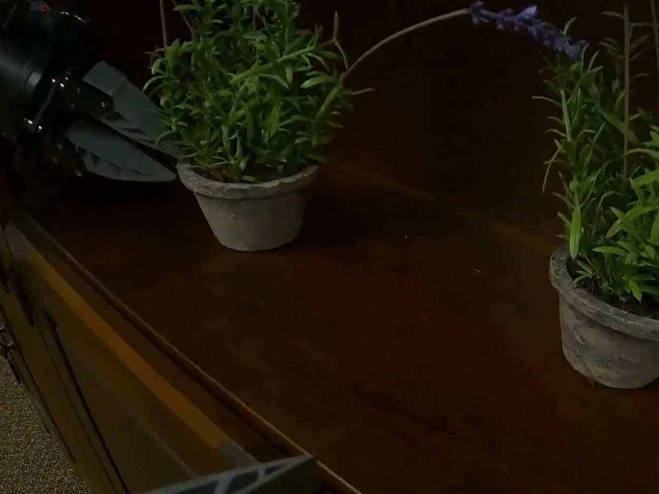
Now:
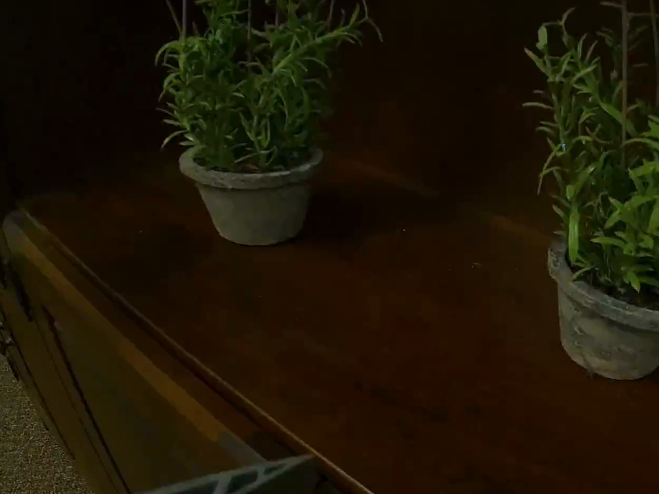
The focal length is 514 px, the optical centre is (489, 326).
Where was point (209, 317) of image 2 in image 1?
[211, 324]
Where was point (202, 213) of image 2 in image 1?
[200, 220]
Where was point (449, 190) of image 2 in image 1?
[451, 197]
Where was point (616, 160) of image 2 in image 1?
[618, 169]
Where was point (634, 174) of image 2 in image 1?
[636, 184]
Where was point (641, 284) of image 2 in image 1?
[642, 294]
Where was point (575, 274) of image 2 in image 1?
[576, 282]
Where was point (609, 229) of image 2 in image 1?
[611, 238]
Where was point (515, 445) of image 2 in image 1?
[516, 454]
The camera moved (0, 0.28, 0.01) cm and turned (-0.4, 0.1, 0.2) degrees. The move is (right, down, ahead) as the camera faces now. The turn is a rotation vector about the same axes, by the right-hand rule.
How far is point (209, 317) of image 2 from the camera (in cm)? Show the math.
Same point in image 1: (211, 324)
Lens distortion: too large to triangulate
Depth ≈ 30.2 cm
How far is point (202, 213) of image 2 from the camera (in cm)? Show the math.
Same point in image 1: (200, 220)
Lens distortion: too large to triangulate
Depth ≈ 40.3 cm
